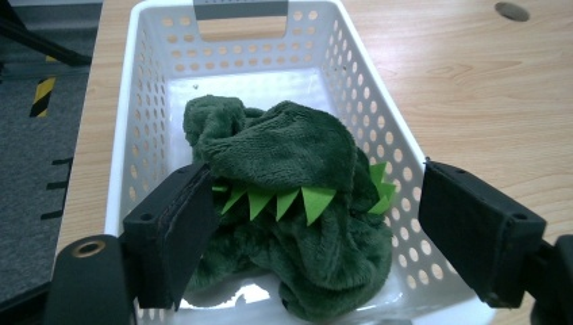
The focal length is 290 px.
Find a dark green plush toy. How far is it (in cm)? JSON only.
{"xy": [302, 202], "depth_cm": 14.4}
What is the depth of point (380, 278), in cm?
17.8
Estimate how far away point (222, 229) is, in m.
0.175
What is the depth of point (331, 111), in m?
0.281
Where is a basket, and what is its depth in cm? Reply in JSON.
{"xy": [307, 67], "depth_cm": 30.6}
